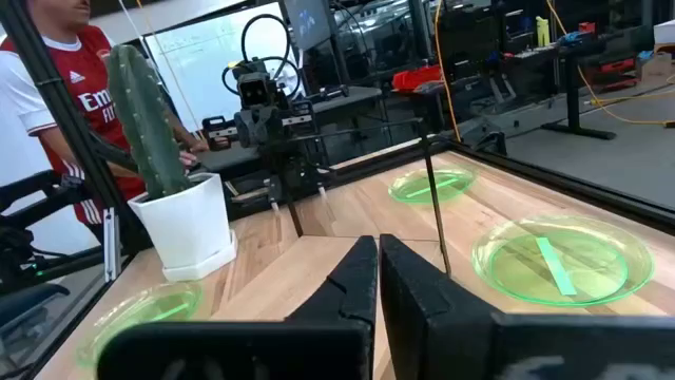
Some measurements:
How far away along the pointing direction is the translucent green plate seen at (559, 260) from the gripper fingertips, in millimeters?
about 215 millimeters
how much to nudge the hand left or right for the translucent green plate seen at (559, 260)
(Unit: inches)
right 8.5 inches
